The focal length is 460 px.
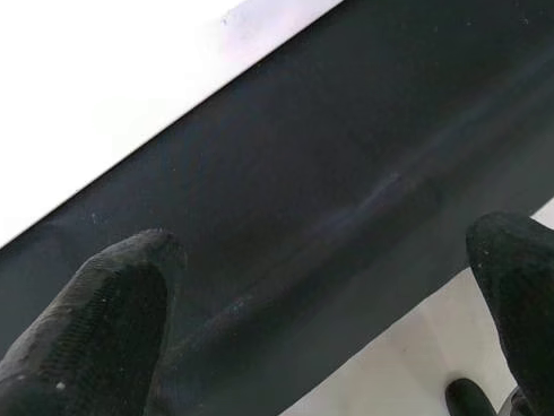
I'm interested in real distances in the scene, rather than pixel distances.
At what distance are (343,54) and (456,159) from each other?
0.069 meters

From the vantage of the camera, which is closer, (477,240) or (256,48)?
(477,240)

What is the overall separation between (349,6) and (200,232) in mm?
124

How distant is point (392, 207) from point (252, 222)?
0.060m

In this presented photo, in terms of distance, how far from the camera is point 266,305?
18.7 cm

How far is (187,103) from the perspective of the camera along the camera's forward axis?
0.641 feet

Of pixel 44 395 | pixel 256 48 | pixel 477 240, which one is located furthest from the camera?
pixel 256 48

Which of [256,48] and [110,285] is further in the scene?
[256,48]

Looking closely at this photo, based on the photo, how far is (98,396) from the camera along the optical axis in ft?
0.213

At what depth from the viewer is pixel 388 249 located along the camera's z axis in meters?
0.196

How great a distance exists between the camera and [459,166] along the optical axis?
198 mm

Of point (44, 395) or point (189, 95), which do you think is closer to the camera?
point (44, 395)

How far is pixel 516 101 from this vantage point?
7.77 inches

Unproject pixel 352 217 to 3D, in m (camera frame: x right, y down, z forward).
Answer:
(0.031, 0.004, 0.191)

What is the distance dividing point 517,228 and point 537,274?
0.012 metres

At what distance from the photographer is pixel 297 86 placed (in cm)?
20.4

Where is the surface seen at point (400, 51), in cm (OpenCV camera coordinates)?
(5.6, -7.1, 20.5)

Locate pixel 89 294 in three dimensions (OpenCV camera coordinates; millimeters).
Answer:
(-28, 13, 72)

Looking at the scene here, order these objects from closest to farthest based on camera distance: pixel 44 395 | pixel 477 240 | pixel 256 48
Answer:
pixel 44 395 < pixel 477 240 < pixel 256 48

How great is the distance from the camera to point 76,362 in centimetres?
6.4

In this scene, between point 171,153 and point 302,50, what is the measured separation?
0.075 metres

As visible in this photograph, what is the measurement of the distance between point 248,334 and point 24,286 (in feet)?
0.310

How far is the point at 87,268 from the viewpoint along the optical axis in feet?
0.260
